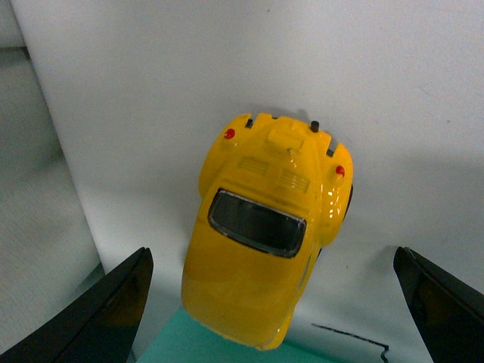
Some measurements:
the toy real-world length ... 7 cm
